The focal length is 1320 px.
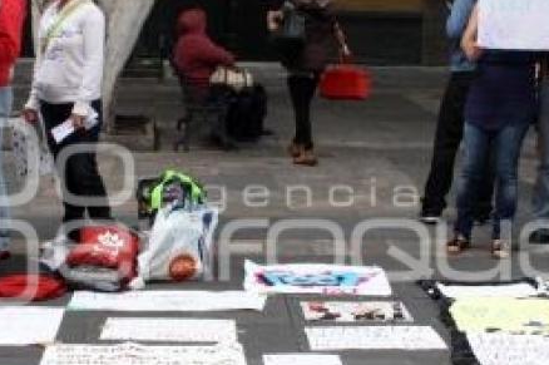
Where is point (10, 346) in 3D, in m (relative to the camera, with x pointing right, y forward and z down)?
(-1.16, 5.74, 0.72)

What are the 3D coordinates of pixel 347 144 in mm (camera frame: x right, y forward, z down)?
(713, 12982, -366)

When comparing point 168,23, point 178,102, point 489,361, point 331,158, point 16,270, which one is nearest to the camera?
point 489,361

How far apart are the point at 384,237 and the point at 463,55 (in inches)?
47.9

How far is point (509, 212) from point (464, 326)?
1862 mm

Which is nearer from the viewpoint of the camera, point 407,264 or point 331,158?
point 407,264

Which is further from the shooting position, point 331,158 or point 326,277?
point 331,158

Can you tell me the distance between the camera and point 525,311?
6.26 metres

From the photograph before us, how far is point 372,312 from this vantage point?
6.40 meters

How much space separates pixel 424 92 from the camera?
1874 centimetres

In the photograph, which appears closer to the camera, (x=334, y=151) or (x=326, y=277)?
(x=326, y=277)

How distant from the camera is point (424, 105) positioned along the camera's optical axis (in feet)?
55.4

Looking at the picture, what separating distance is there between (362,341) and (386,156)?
20.9ft

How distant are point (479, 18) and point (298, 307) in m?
2.04

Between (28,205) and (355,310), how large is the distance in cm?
352

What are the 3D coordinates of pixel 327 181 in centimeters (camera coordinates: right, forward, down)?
(42, 1062, -1)

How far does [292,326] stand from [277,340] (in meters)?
0.24

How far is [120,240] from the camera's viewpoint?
22.7 feet

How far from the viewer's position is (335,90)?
1188 cm

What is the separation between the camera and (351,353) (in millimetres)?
5765

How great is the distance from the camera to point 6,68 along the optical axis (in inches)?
275

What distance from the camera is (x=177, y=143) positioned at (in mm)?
12298

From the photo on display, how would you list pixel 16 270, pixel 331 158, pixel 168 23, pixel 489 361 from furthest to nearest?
pixel 168 23 → pixel 331 158 → pixel 16 270 → pixel 489 361
